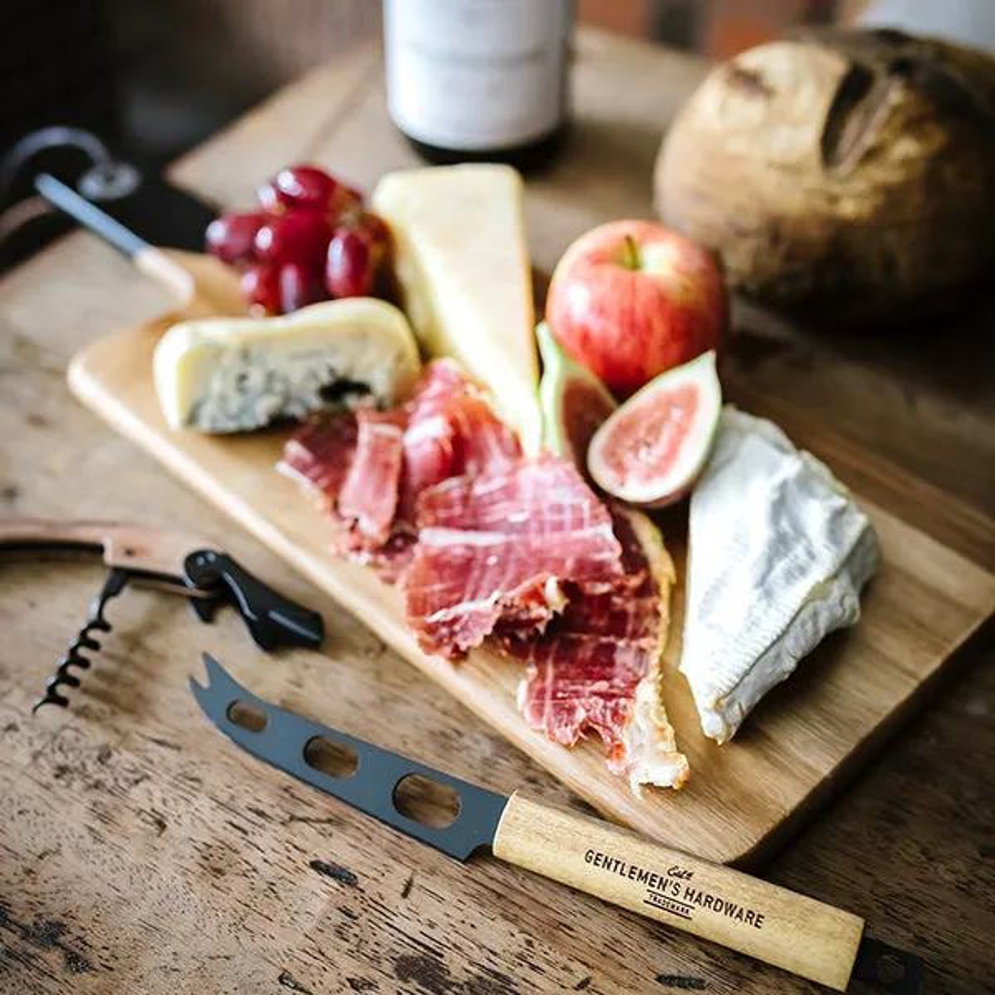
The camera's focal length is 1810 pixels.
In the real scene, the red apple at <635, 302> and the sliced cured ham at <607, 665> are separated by 14cm, point to point.
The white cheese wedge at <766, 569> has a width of 6cm.
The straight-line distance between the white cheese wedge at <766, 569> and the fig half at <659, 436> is 7cm.
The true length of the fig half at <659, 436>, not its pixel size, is 6cm.
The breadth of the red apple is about 6cm.
